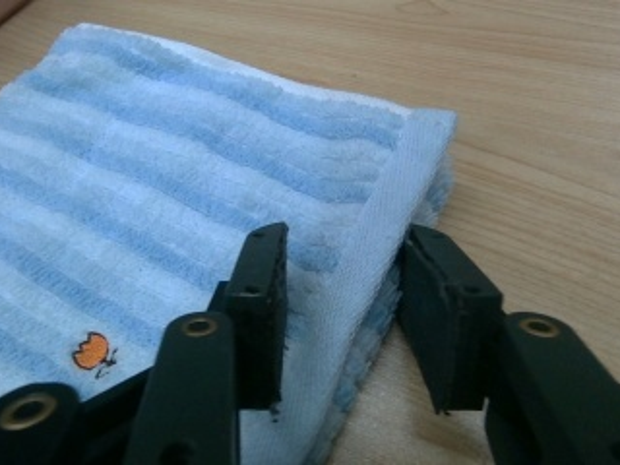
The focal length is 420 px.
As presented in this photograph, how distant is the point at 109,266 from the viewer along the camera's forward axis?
4.29 inches

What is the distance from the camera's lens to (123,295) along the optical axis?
10.5 centimetres

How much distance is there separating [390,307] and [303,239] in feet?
0.08

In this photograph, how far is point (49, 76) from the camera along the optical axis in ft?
0.48

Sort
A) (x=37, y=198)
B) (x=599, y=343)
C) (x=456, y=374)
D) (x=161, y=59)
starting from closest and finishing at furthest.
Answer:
(x=456, y=374)
(x=599, y=343)
(x=37, y=198)
(x=161, y=59)

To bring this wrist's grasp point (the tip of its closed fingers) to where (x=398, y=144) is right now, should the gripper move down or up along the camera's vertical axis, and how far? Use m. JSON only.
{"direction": "up", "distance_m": 0.029}

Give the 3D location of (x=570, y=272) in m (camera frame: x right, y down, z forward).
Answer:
(0.068, 0.010, 0.109)

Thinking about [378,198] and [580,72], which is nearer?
[378,198]

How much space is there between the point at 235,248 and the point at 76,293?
0.04 metres

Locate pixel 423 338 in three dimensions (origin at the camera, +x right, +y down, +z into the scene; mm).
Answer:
(21, 20, 79)

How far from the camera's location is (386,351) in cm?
10.2

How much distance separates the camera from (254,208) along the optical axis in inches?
4.45

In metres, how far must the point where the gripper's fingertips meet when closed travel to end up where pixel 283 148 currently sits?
0.04

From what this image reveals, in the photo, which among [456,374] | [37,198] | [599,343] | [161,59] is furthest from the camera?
[161,59]

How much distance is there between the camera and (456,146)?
0.13 meters

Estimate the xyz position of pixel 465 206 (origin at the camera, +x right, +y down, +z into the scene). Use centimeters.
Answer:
(4.5, -0.8, 12.2)

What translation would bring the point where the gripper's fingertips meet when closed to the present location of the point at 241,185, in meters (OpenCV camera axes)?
(-0.028, -0.020, 0.005)

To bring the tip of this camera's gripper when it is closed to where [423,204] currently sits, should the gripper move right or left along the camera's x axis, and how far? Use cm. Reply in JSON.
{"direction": "right", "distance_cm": 1.9}

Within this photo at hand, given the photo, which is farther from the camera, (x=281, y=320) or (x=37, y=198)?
(x=37, y=198)

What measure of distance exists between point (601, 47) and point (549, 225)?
3.20 inches

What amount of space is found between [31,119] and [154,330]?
8.9 centimetres

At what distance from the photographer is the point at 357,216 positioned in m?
0.10

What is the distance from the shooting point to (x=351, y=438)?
95mm

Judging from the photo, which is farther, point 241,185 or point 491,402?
point 241,185

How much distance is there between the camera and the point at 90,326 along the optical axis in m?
0.10

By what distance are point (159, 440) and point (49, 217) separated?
0.310 feet

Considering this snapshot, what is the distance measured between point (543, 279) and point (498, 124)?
5.4cm
